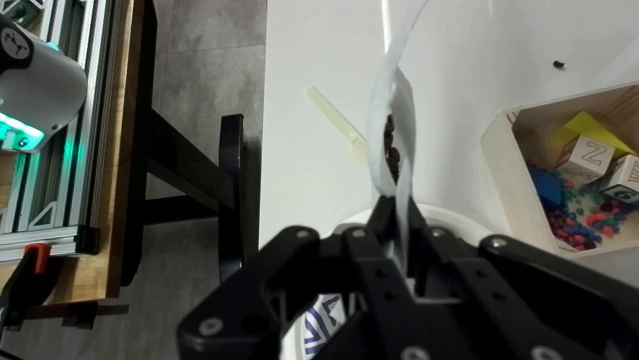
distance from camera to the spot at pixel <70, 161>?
20.9 in
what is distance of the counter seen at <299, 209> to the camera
14.8 in
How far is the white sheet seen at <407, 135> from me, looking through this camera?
6.4 in
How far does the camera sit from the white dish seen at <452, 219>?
13.3 in
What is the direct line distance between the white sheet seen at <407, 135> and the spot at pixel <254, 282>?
3.8 in
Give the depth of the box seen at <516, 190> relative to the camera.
12.5 in
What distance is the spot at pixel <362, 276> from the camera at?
3.8 in
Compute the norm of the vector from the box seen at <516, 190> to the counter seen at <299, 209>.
7.9 in
